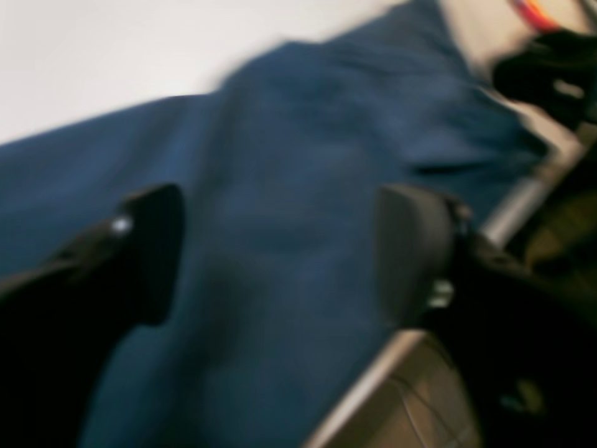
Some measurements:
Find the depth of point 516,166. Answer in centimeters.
30.3 centimeters
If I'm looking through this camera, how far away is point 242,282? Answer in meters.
0.170 meters
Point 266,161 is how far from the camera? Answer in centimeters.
20.7 centimeters
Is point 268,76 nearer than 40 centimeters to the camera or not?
yes
